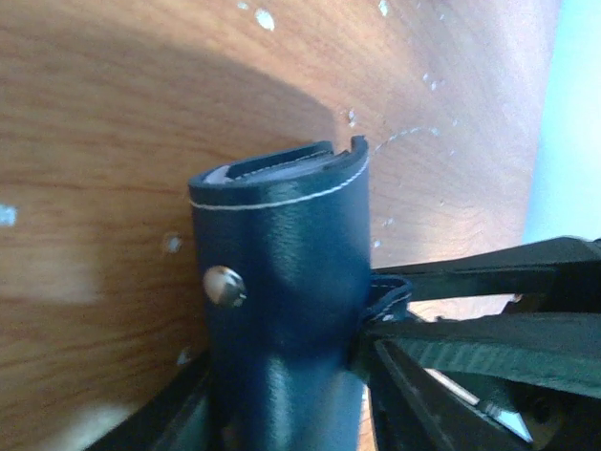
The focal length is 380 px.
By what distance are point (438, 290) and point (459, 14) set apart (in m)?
0.172

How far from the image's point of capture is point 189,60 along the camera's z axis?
78 mm

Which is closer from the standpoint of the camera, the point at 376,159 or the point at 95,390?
the point at 95,390

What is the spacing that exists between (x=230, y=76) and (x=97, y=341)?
0.064 meters

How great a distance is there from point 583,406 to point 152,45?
13.3cm

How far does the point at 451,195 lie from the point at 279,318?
211mm

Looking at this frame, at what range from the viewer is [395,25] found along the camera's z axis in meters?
0.150

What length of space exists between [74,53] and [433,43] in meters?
0.173

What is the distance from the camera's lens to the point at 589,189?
0.564 meters

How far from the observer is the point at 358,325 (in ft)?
0.299

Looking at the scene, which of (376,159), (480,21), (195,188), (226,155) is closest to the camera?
(195,188)

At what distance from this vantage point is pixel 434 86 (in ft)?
0.632

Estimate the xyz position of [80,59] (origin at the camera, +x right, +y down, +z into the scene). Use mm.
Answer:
(-37, -28, 62)

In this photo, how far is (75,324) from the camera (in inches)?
2.62

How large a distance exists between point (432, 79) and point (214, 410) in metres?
0.185

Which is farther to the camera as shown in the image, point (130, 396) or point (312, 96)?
point (312, 96)

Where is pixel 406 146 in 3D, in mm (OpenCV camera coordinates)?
(50, -37, 175)

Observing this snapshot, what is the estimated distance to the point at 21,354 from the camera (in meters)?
0.060

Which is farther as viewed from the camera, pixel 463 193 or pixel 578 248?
pixel 463 193

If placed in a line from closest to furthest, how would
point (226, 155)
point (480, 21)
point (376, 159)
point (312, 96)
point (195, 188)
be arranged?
point (195, 188) < point (226, 155) < point (312, 96) < point (376, 159) < point (480, 21)

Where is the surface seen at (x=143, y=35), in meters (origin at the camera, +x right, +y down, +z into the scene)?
(-0.030, -0.036, 0.070)

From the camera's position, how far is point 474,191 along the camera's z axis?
29.1cm

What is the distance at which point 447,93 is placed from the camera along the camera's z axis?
0.212 metres
